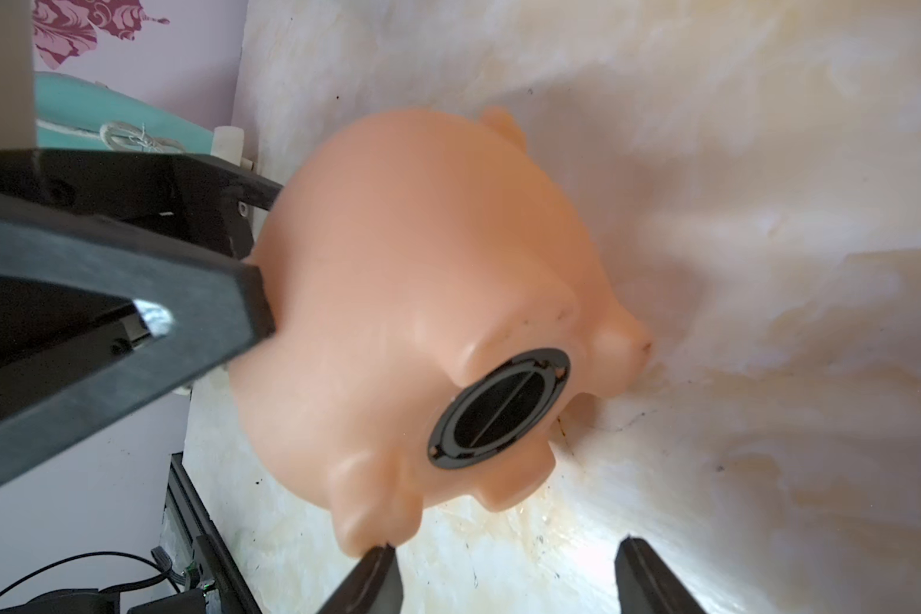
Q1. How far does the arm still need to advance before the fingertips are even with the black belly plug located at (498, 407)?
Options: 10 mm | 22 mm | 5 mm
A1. 22 mm

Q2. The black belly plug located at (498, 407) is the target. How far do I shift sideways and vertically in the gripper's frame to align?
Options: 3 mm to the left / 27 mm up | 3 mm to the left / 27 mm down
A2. 3 mm to the left / 27 mm up

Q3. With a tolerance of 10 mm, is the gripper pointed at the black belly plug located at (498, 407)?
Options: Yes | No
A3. No

